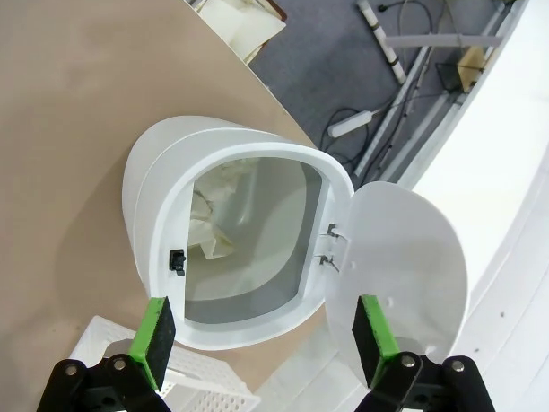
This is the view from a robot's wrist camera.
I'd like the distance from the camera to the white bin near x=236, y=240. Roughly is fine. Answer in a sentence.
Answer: The image puts the white bin near x=236, y=240 at a depth of 12 in.
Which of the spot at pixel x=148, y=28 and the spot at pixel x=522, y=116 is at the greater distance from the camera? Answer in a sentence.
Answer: Given the spot at pixel x=148, y=28 and the spot at pixel x=522, y=116, the farther one from the lens is the spot at pixel x=522, y=116.
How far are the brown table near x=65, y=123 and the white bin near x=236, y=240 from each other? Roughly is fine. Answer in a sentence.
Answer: The vector from the brown table near x=65, y=123 to the white bin near x=236, y=240 has a length of 7 in.
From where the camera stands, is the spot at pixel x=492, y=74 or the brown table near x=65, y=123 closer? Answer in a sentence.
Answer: Between the spot at pixel x=492, y=74 and the brown table near x=65, y=123, the one closer to the camera is the brown table near x=65, y=123.
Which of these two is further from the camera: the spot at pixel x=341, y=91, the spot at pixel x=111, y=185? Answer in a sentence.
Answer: Comparing the spot at pixel x=341, y=91 with the spot at pixel x=111, y=185, the object at greater depth is the spot at pixel x=341, y=91.
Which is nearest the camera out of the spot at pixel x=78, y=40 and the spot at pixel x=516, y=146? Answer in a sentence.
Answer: Comparing how far the spot at pixel x=78, y=40 and the spot at pixel x=516, y=146 are from the camera, the nearer is the spot at pixel x=78, y=40.
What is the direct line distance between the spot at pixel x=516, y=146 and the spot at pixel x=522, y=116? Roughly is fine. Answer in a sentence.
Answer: In the real scene, the spot at pixel x=516, y=146 and the spot at pixel x=522, y=116 are separated by 3 in, point to point.
